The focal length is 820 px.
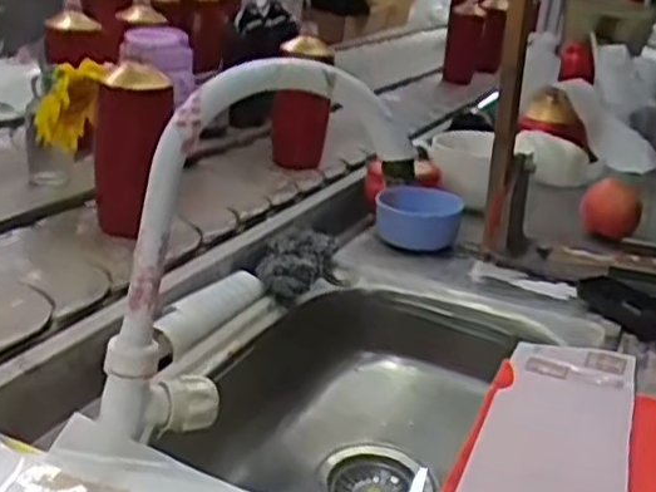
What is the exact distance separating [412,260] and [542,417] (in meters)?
0.34

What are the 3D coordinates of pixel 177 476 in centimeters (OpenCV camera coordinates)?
(-10.2, 15.7, 56.4)

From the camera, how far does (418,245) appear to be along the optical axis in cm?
103.0

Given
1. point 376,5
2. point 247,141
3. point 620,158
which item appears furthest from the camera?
point 376,5

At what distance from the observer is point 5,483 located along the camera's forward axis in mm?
541

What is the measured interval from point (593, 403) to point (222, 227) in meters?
0.46

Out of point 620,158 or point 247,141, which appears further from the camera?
point 620,158

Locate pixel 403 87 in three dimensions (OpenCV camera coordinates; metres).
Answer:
(0.159, -0.335, 1.736)

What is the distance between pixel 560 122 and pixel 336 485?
3.503ft

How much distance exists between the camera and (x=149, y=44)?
1.04 m

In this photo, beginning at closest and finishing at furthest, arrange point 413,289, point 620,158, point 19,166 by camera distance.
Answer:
point 413,289, point 19,166, point 620,158

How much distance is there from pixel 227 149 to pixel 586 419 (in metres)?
0.70

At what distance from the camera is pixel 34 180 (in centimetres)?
99.9

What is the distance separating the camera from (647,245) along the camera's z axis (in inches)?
40.40

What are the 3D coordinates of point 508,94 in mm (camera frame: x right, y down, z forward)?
(184, -154, 836)

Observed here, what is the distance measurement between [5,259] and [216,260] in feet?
0.68

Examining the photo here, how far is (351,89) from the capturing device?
0.55m

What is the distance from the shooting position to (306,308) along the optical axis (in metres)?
0.86

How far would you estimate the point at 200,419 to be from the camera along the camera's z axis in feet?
1.93

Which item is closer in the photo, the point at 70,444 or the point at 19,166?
the point at 70,444

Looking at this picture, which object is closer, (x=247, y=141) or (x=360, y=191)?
(x=360, y=191)

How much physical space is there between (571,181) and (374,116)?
3.246 feet

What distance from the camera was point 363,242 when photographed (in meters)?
1.01
